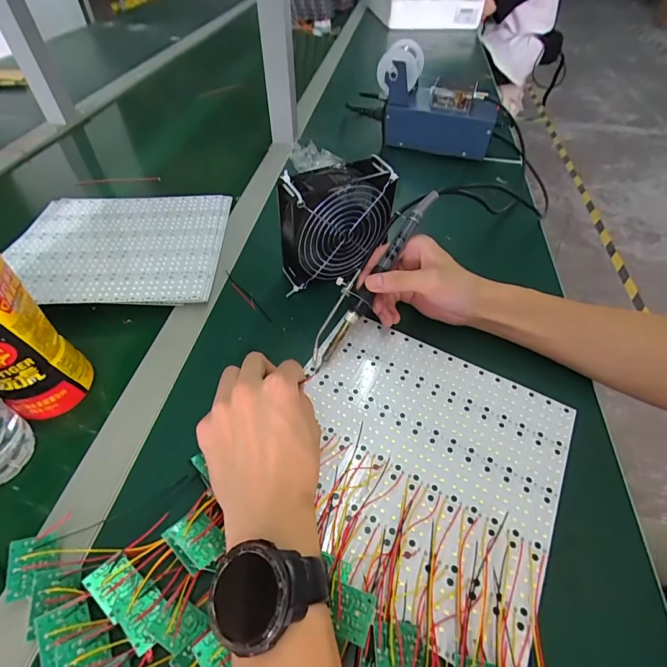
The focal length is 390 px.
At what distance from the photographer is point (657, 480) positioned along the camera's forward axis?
1087mm

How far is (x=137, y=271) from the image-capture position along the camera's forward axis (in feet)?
1.46

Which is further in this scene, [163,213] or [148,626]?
[163,213]

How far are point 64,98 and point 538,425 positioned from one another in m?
0.93

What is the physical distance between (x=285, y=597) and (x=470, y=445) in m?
0.20

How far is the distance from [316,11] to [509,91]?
1.31 metres

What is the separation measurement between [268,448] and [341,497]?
0.09 m

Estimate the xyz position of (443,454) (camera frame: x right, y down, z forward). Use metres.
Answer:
(0.093, 0.102, 0.325)

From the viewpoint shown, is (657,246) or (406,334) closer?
(406,334)

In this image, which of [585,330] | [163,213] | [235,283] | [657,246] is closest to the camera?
[585,330]

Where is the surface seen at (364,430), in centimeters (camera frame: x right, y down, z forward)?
(2.7, 8.5, 33.6)

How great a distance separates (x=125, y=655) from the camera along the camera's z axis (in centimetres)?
22.9

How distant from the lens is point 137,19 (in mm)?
1253

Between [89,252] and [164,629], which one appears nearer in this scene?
[164,629]

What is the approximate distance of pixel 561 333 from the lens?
37.2 cm

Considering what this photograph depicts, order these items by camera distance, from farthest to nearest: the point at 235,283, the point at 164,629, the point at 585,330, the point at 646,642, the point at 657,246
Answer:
the point at 657,246 → the point at 235,283 → the point at 585,330 → the point at 646,642 → the point at 164,629

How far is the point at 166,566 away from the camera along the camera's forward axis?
0.27 meters

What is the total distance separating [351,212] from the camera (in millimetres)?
399

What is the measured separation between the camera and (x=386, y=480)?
308mm

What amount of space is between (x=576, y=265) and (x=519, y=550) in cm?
176.8

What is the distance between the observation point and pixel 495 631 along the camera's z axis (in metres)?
0.25

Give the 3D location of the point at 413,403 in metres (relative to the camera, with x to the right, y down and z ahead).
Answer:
(0.074, 0.064, 0.356)

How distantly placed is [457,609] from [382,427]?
136 mm
